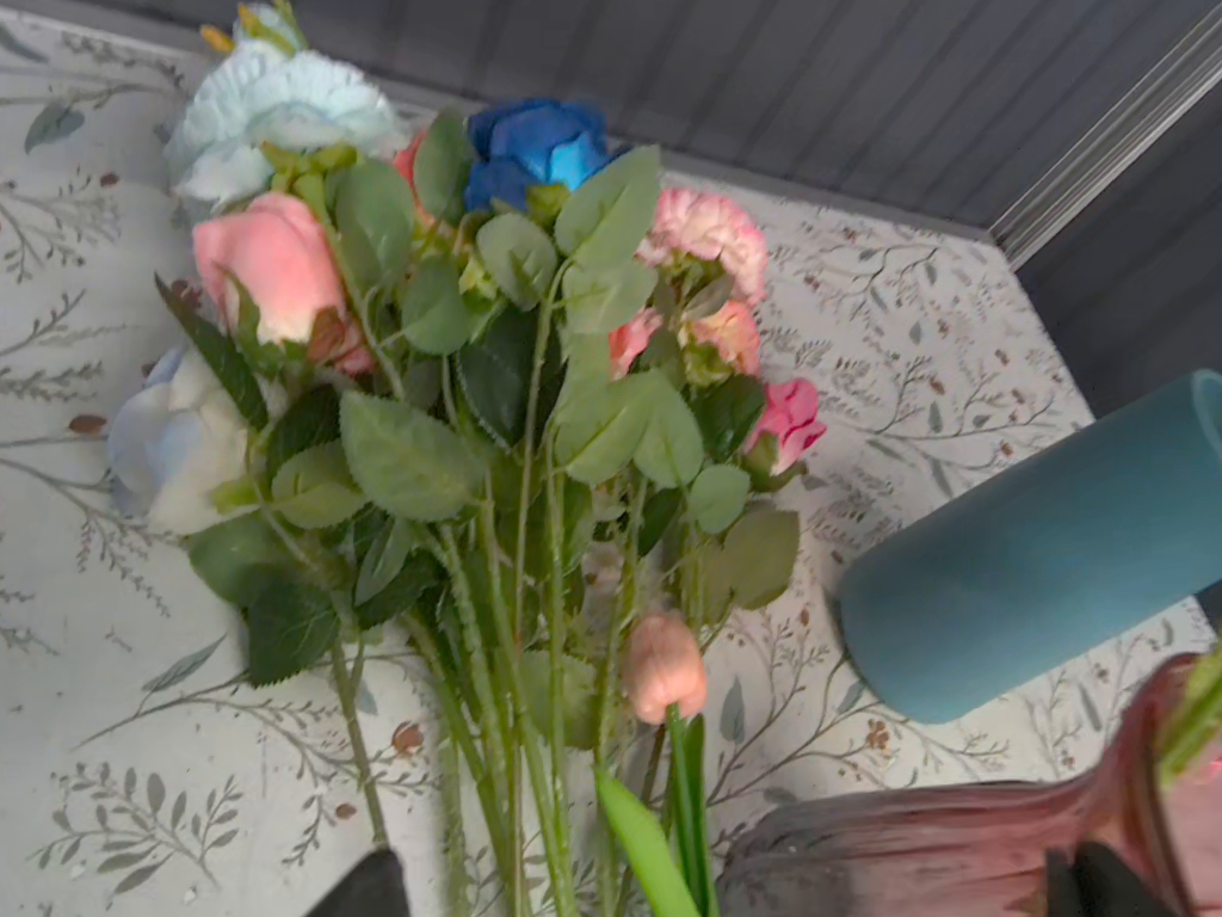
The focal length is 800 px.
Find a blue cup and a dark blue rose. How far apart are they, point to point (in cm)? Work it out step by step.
Blue cup: at (1117, 523), depth ≈ 32.7 cm
Dark blue rose: at (536, 140), depth ≈ 31.3 cm
Offset in the image plane ≈ 27.3 cm
Depth offset = 32.7 − 31.3 = 1.4 cm
Straight-line distance = √(offset in the image plane² + depth offset²) = √(27.3² + 1.4²) = 27.3 cm
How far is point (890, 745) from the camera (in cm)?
43.4
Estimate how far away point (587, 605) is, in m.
0.375
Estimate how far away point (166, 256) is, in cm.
35.1
